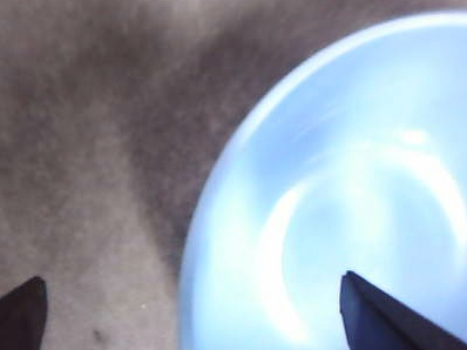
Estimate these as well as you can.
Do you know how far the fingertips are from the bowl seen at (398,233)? About 3.1 in
